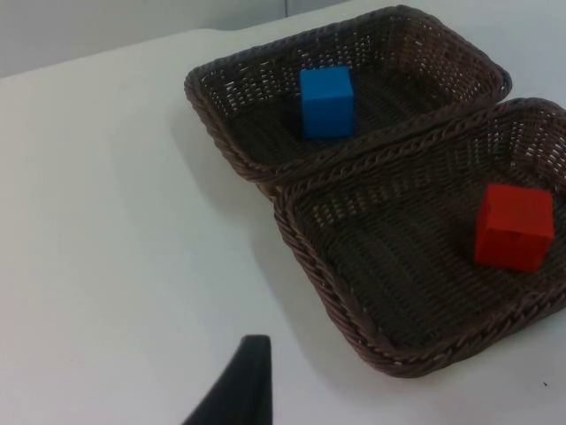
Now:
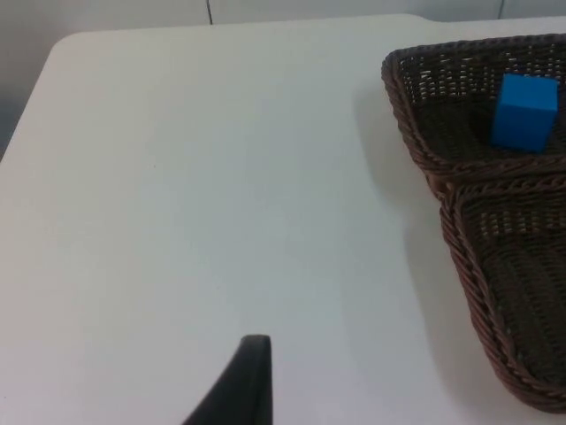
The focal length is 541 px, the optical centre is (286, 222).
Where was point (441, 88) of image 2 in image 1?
[249, 96]
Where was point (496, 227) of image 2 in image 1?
[330, 216]
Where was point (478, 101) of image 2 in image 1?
[286, 100]
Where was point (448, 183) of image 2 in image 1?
[277, 186]
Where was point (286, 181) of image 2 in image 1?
[119, 225]
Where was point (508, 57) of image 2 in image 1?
[301, 54]
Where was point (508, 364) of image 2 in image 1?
[368, 344]
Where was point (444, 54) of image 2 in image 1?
[241, 63]
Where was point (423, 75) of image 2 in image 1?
[228, 87]
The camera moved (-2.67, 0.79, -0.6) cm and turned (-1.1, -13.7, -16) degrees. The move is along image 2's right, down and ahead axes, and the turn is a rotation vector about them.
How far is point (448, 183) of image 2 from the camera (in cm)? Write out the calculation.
Same point in image 1: (277, 186)
Lens distortion: small
With the camera's turn undone = (277, 186) rotated by (1.1, 13.7, 16) degrees = (419, 192)
Shift in x = 419 - 448 = -29 px
Pixels from centre = 419 - 286 = 133 px
Depth = (focal length · move right - pixels from centre · move ahead) / shift = (541 · (-2.67) - 133 · (-0.6)) / (-29) = (-1444.47 - (-79.8)) / (-29) = -1364.67 / (-29) = 47.1 cm
